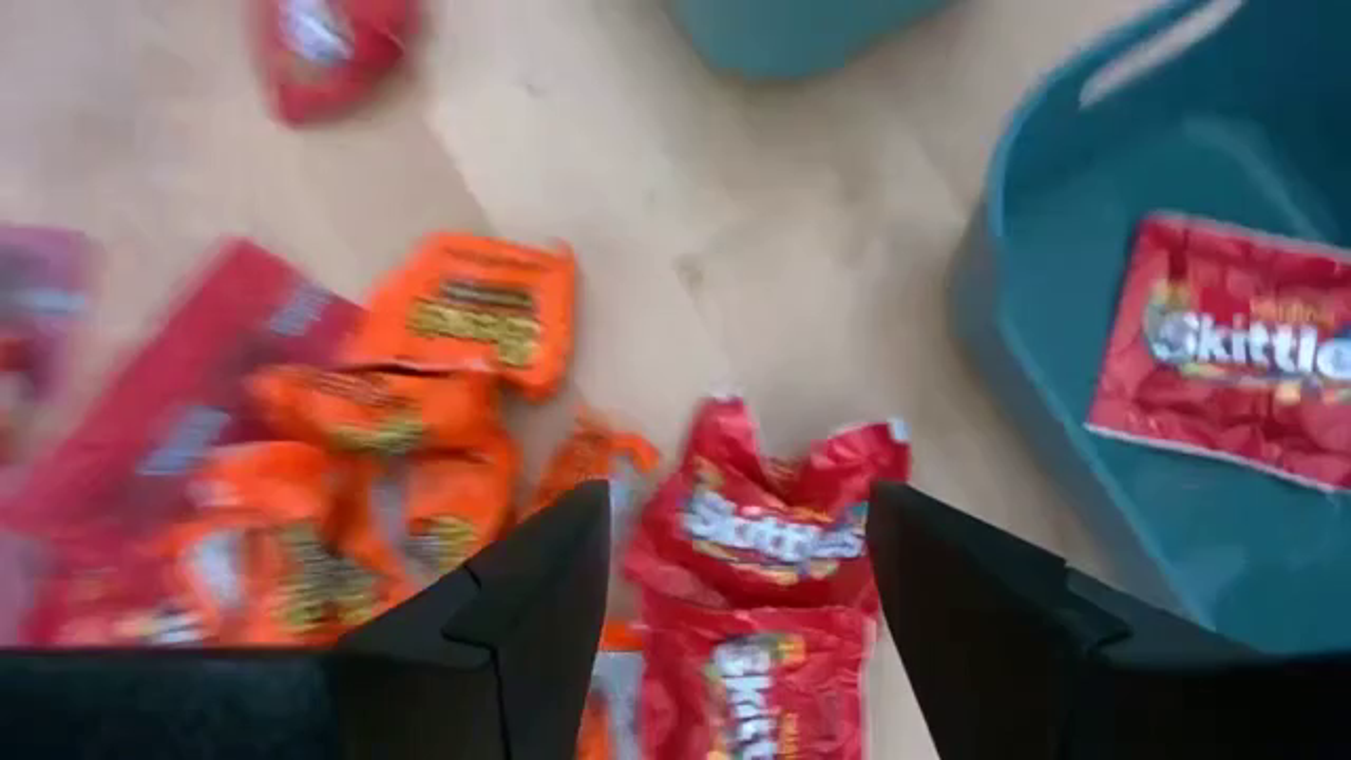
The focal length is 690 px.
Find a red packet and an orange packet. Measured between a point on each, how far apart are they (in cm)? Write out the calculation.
Red packet: pixel (752, 672), depth ~ 19.6 cm
Orange packet: pixel (476, 298), depth ~ 21.7 cm
Difference across the image ~ 14.0 cm
Depth difference = 21.7 - 19.6 = 2.1 cm
Distance = sqrt(difference across the image**2 + depth difference**2) = sqrt(14.0**2 + 2.1**2) = 14.2 cm
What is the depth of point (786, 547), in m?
0.196
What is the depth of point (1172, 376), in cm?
20.4
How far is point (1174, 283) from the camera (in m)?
0.208
